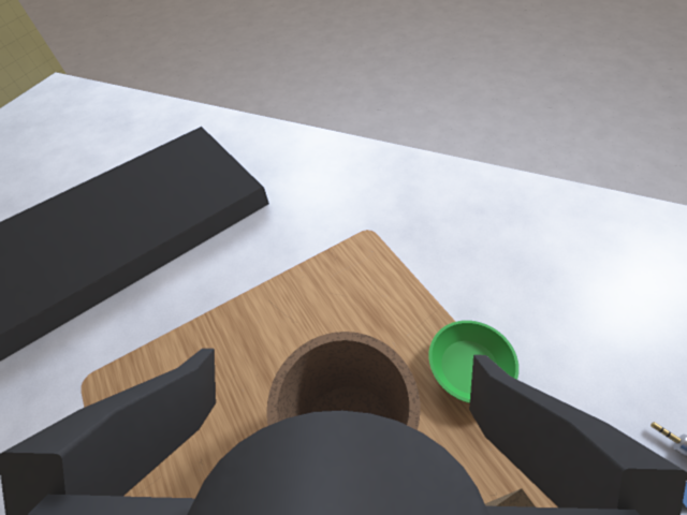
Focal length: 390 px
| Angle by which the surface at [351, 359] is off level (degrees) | 85° |
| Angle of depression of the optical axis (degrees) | 53° |
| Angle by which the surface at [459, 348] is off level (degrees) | 1° |
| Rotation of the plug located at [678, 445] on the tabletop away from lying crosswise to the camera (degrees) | 42° |
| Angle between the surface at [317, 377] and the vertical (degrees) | 6° |
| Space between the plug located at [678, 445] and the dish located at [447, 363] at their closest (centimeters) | 7.4 centimeters |
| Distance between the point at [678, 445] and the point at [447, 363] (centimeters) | 12.6 centimeters |
